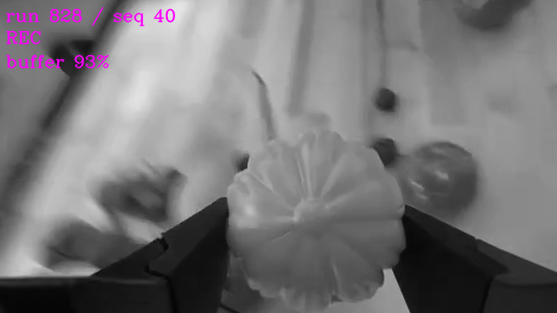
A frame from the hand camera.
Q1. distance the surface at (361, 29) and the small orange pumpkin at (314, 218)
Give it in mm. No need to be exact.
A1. Approx. 316 millimeters.

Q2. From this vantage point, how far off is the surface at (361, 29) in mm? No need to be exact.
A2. Approx. 342 millimeters.

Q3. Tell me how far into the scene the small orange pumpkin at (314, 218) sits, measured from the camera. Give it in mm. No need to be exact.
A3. Approx. 77 millimeters.

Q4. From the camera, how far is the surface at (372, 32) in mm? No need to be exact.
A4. Approx. 334 millimeters.

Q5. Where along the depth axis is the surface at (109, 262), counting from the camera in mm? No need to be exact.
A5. Approx. 264 millimeters.

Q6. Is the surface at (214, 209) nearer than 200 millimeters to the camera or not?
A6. Yes.

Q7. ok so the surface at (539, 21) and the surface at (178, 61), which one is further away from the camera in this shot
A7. The surface at (178, 61).

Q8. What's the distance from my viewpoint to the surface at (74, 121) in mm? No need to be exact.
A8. Approx. 409 millimeters.

